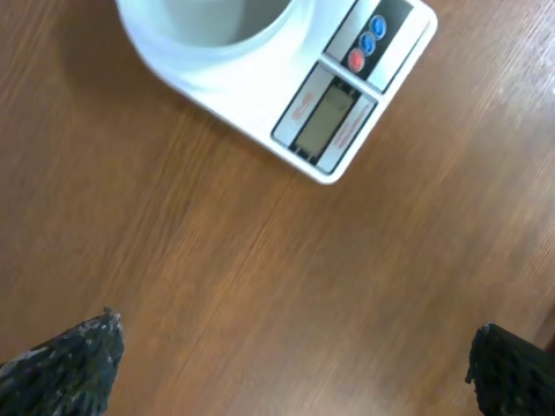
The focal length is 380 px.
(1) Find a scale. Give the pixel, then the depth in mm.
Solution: (331, 110), 283 mm
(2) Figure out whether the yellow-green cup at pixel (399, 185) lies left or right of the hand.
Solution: Not in the image
